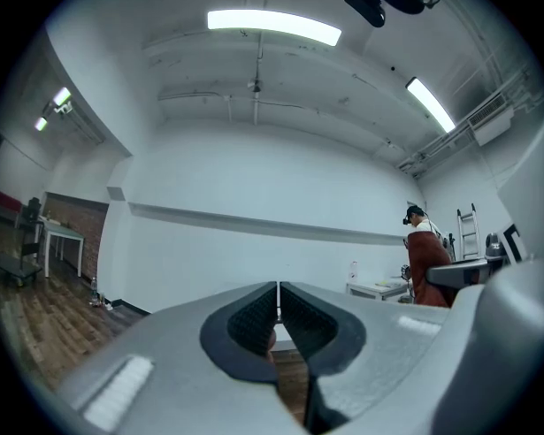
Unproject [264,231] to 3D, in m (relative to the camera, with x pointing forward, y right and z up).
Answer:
(1.559, -0.094, -0.162)

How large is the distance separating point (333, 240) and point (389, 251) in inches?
46.51

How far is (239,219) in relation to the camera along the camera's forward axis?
5.061 ft

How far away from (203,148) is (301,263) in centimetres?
196.1

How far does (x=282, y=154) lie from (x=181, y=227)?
159.9 cm

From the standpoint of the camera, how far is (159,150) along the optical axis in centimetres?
146.2

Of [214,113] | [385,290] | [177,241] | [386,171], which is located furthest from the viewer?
[386,171]

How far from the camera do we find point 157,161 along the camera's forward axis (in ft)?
4.674

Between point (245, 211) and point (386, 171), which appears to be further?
point (386, 171)

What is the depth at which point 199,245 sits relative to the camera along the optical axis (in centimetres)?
141.1

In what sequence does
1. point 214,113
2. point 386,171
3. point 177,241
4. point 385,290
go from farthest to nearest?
point 386,171 > point 214,113 > point 177,241 > point 385,290

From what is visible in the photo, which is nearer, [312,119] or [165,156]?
[165,156]

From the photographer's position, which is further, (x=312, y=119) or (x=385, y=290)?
(x=312, y=119)

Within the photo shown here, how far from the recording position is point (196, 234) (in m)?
1.431

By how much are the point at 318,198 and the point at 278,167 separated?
661 millimetres

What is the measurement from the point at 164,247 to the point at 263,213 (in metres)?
1.251

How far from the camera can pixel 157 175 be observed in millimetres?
1381

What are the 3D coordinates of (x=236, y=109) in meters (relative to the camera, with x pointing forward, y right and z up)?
(1.581, -0.524, 1.570)

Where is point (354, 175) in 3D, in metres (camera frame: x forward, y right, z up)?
(1.853, 1.304, 0.668)

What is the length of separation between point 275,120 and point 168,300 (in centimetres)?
283.4

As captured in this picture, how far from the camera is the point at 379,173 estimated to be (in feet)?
6.561

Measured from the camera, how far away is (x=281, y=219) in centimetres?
149.8

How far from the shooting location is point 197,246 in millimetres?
1405
